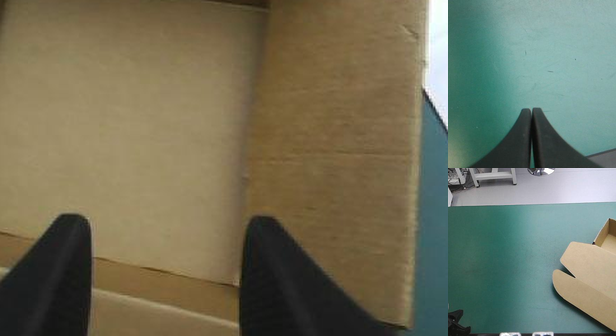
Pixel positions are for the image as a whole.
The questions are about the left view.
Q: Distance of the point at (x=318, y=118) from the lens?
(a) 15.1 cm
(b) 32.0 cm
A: (b) 32.0 cm
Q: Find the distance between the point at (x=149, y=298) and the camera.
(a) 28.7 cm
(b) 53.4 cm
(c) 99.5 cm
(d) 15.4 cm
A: (a) 28.7 cm
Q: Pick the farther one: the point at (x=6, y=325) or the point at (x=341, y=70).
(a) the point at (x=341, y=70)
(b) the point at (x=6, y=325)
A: (a) the point at (x=341, y=70)
